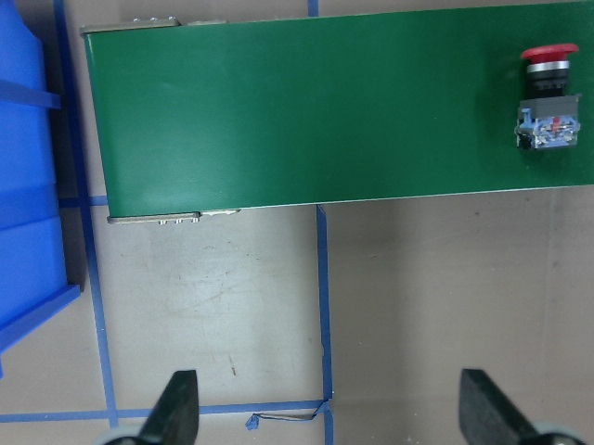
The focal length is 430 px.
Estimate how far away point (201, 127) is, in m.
0.35
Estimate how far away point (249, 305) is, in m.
0.45
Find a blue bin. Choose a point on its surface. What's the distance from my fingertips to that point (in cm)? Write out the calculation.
Where the fingertips would meet: pixel (332, 378), depth ≈ 16.0 cm
Blue bin: pixel (35, 291), depth ≈ 38.2 cm
Forward = object depth - fingertip depth = 38.2 - 16.0 = 22.2 cm
Right of the fingertips ≈ -24.8 cm
Down from the fingertips ≈ 0.4 cm
Distance = √(forward² + right² + down²) = √(22.2² + (-24.8)² + 0.4²) = 33.3 cm
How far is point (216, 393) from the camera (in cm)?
47.0
